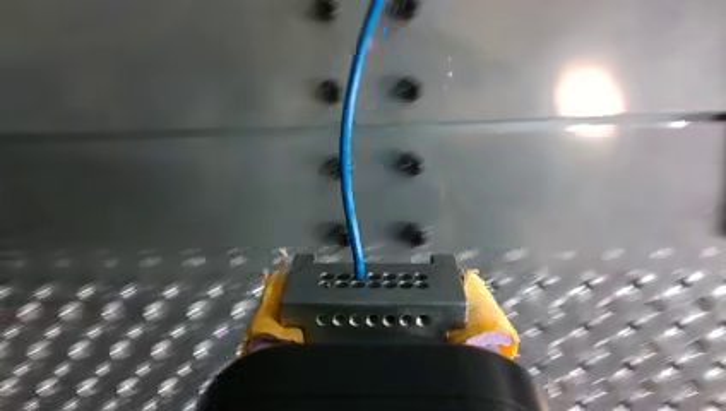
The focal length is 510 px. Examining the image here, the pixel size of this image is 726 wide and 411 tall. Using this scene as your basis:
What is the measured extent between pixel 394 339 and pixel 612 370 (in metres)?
0.16

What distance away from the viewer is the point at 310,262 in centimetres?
12.8

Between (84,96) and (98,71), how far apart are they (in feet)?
0.04

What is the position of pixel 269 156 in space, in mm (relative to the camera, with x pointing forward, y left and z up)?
(213, 40, 26)

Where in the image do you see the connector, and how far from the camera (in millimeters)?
(372, 295), 115 millimeters

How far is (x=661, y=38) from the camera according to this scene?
0.19 m

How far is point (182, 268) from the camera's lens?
22.8cm

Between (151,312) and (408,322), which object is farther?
(151,312)

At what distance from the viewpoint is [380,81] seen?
203 mm

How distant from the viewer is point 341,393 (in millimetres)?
76

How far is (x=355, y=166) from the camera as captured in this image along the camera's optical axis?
21.2 centimetres

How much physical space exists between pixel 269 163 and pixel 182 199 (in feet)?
0.14

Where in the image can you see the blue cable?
[346, 154]

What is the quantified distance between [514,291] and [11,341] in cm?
23.4

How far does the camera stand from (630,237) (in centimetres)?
21.5

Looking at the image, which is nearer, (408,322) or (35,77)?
(408,322)

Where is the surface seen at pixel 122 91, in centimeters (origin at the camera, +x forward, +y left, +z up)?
(20.8, 9.8, 5.2)

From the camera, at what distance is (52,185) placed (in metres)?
0.22

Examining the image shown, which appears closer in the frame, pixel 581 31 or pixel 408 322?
pixel 408 322
